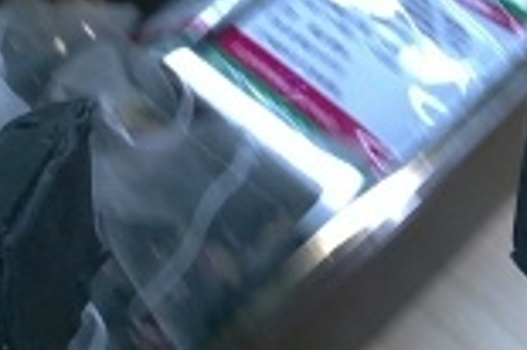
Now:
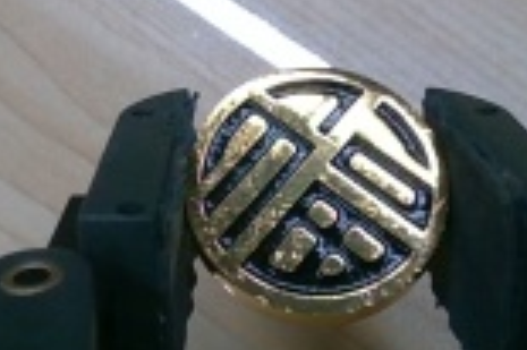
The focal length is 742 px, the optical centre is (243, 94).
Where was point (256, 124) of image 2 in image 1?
out of view
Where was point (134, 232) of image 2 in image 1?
on the gripper
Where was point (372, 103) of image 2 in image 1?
out of view
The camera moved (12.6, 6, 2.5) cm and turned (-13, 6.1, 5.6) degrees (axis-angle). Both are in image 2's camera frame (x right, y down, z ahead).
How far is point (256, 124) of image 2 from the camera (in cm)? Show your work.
Same point in image 1: out of view, so can't triangulate
Estimated depth: about 9.5 cm
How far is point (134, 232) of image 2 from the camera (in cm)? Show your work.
Same point in image 1: it moves with the camera, so can't triangulate
Estimated depth: about 7.2 cm
